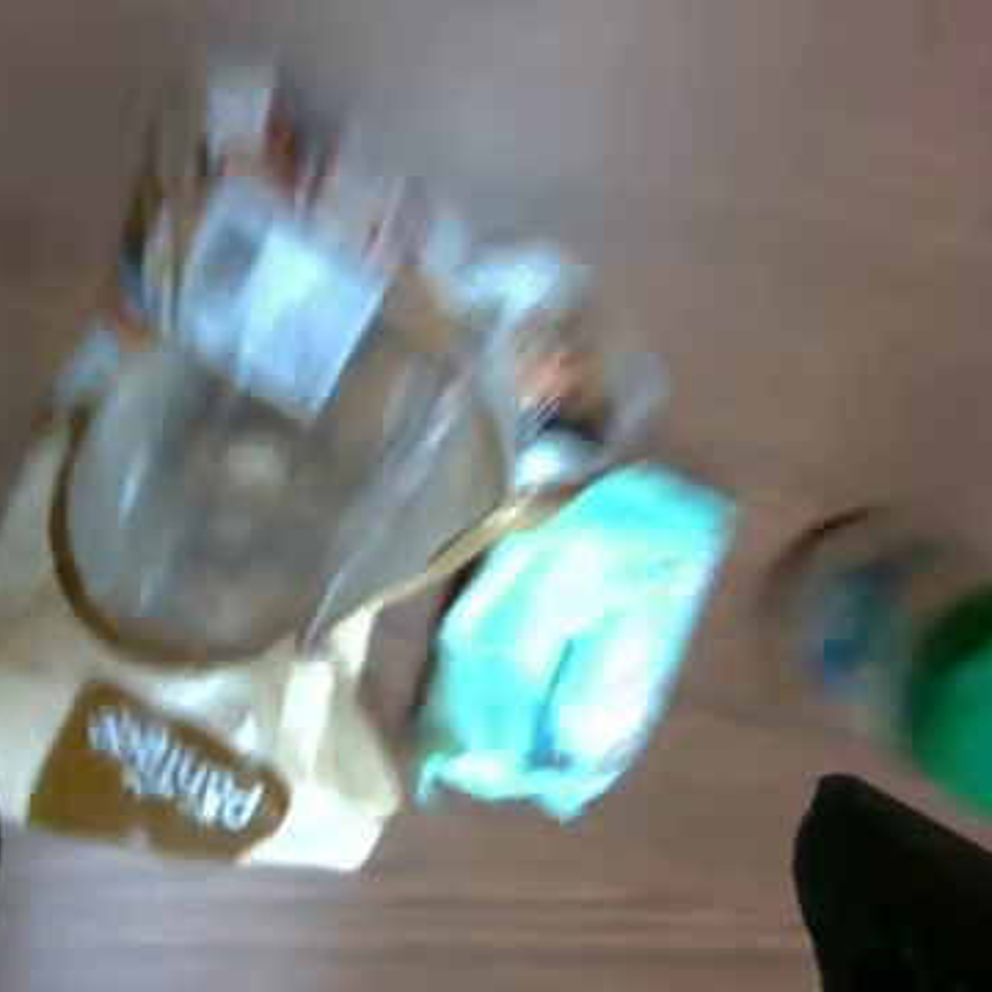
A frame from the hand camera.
Prompt: How far must I translate sideways so my jaws align with the bag at <202, 577>? No need to be exact.
Response: It's 2 inches left.

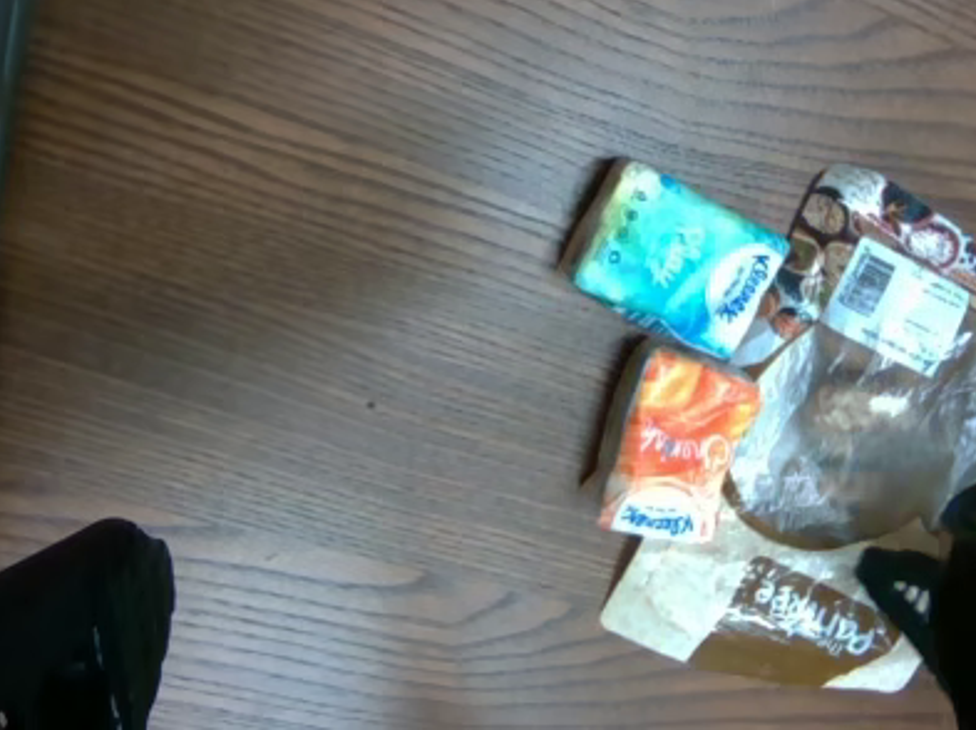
Prompt: How far must I translate sideways so my jaws align with the white barcode label at <877, 289>? No need to be exact.
Response: It's 5 inches right.

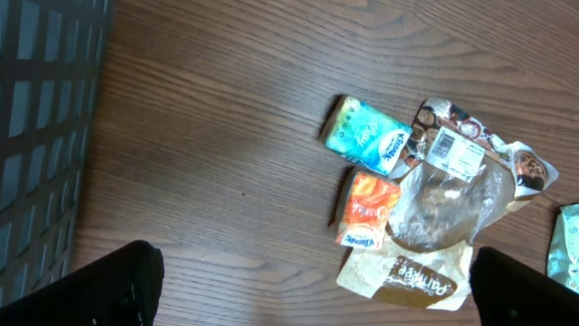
Prompt: How far must I translate sideways so my jaws align with the dark gridded basket at <41, 115>? No need to be exact.
Response: It's 6 inches left.

